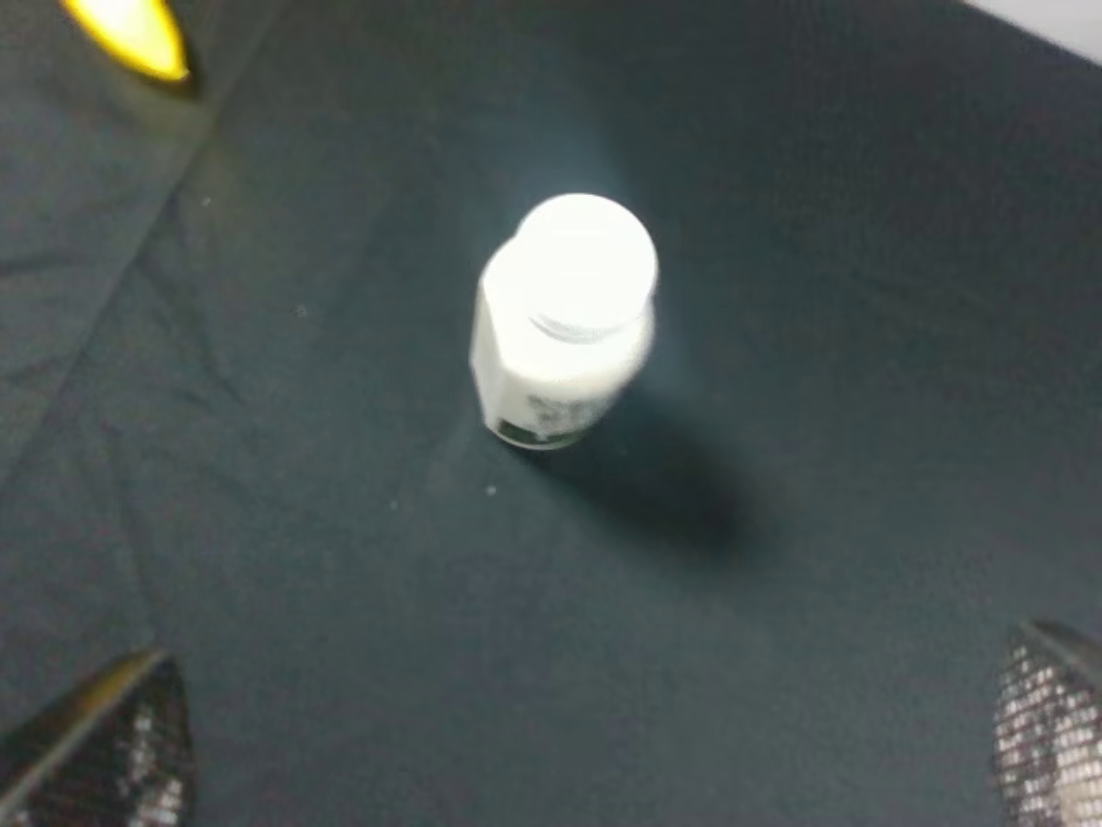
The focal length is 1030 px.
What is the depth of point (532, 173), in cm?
47.9
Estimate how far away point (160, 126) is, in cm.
45.5
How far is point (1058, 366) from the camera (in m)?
0.498
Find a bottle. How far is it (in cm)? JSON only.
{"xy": [563, 310], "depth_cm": 30.1}
